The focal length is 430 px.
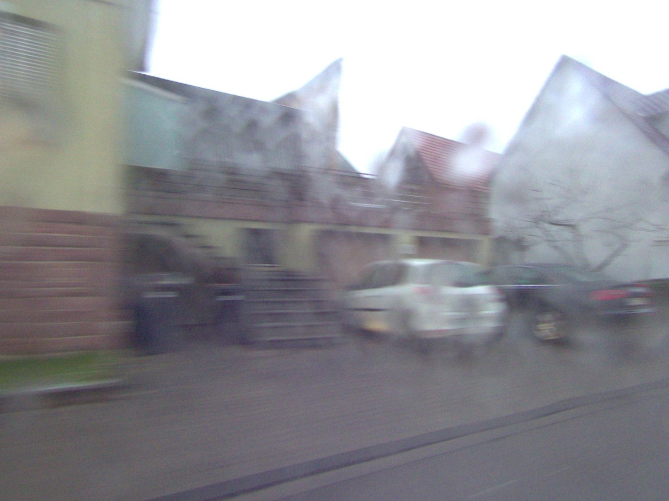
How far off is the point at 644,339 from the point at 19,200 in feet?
33.6

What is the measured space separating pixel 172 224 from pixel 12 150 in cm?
255

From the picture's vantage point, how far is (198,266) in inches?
361

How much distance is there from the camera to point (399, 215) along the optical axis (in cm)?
1076

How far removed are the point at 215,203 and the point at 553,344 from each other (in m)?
7.20

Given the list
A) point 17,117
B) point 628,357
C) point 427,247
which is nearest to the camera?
point 17,117

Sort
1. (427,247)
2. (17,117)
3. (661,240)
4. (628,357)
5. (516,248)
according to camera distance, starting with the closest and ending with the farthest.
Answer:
(17,117), (628,357), (427,247), (661,240), (516,248)

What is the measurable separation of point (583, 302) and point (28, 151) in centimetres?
855

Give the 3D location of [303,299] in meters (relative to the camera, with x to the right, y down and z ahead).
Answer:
(-0.57, 0.88, 7.90)

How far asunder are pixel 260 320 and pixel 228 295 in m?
0.68

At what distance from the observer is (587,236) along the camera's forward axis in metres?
16.9

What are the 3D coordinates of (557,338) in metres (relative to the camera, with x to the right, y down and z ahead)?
(3.97, 1.51, 7.56)

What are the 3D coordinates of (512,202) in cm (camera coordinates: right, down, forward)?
(830, -215, 1990)

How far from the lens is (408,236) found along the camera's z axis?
10920 millimetres

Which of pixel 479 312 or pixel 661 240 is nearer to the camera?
pixel 479 312

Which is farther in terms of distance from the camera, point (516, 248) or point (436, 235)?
point (516, 248)

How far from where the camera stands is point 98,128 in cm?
574

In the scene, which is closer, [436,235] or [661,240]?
[436,235]

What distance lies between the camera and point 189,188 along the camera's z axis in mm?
9268

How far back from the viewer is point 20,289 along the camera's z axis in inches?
211

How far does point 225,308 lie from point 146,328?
1.26 metres

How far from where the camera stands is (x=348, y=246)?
10533mm

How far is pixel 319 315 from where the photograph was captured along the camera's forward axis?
25.2ft
